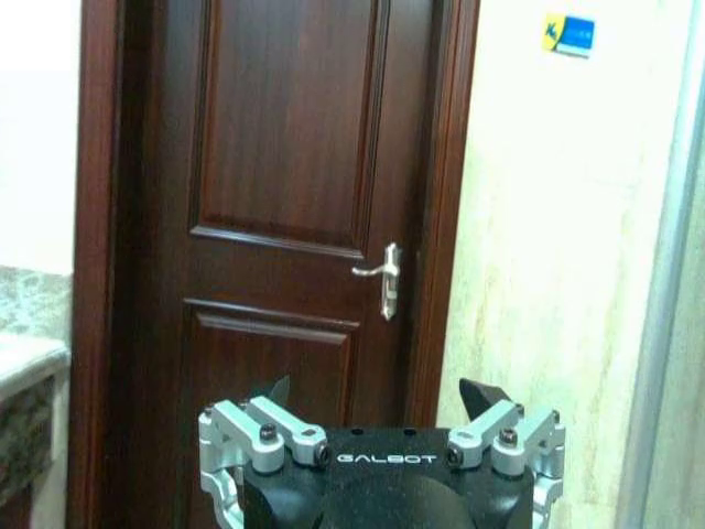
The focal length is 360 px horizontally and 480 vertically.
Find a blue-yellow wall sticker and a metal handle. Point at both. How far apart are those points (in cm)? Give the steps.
Blue-yellow wall sticker: at (568, 35), depth: about 80.5 cm
Metal handle: at (390, 270), depth: about 87.5 cm
Offset in the image plane: about 56.1 cm
Depth offset = 87.5 - 80.5 = 7.0 cm
Straight-line distance = sqrt(offset in the image plane^2 + depth offset^2) = sqrt(56.1^2 + 7.0^2) = 56.5 cm
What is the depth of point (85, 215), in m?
0.74
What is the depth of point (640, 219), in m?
0.83
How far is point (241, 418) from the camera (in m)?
0.14
